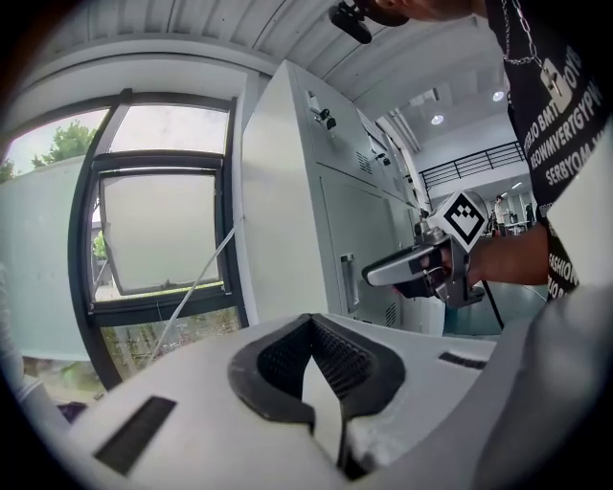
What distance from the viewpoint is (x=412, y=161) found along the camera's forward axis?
15.798 ft

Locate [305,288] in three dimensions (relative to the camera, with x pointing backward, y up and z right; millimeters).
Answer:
(-259, -82, -5)

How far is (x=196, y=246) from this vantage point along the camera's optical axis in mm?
747

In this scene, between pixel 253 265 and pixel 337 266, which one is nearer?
pixel 337 266

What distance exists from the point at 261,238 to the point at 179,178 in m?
0.833

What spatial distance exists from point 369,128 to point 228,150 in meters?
0.855

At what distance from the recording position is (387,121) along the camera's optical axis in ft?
11.491

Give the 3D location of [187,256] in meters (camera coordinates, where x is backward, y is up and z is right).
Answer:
(-0.708, -0.071, -0.712)

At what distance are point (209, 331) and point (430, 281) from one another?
3.399 feet

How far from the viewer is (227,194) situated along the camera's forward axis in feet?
2.530

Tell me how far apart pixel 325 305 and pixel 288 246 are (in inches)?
5.38

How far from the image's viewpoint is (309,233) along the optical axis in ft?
0.774

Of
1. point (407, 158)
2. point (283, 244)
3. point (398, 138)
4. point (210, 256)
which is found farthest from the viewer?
point (407, 158)

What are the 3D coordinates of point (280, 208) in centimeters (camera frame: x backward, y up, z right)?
(-31.1, 8.0, -6.1)

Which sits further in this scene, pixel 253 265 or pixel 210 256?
pixel 210 256

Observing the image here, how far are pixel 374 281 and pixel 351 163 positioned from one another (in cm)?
29.3

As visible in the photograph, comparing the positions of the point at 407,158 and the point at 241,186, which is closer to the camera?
the point at 241,186

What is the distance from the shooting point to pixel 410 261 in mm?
178

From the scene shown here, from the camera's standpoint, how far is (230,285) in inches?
28.70

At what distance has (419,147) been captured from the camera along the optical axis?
15.979 feet

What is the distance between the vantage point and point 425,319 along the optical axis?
669 mm

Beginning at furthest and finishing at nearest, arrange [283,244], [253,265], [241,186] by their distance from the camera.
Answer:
[241,186] > [253,265] > [283,244]

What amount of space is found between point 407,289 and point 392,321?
223 mm
